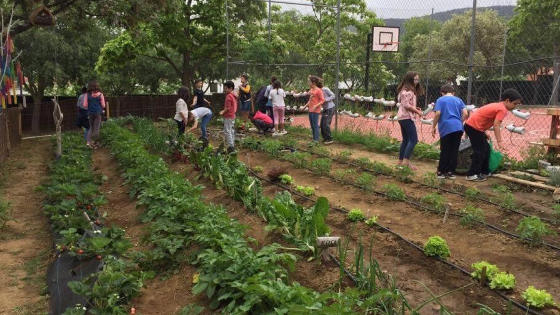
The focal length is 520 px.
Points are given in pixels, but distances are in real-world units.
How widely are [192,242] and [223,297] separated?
61.0 inches

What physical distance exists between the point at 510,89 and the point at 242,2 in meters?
13.7

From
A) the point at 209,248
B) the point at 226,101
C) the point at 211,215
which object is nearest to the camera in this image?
the point at 209,248

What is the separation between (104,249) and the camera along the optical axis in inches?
182

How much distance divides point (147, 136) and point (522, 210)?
26.6 ft

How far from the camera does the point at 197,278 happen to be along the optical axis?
4.21 metres

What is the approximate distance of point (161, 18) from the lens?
46.4ft

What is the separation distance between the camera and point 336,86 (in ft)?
40.4

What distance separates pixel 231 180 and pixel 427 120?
484cm

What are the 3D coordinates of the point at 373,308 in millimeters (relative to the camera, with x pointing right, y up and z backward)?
(565, -911, -3121)

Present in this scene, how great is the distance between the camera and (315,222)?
4532mm

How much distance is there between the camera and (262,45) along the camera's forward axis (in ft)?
53.3

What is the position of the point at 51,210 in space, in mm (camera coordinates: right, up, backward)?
(-2605, -603, -5942)

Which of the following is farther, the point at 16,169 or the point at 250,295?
the point at 16,169

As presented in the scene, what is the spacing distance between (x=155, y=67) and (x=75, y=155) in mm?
17124

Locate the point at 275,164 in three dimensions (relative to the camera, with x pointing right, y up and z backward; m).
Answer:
(-0.09, -0.13, -9.64)

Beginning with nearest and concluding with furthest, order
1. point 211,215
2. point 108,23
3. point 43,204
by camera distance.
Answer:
1. point 211,215
2. point 43,204
3. point 108,23

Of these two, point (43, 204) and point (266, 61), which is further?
point (266, 61)

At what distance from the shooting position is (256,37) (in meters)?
18.2

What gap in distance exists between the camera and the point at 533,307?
364 centimetres

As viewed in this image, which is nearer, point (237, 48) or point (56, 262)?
point (56, 262)

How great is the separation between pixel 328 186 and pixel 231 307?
4.59 metres

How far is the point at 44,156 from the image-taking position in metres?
12.2
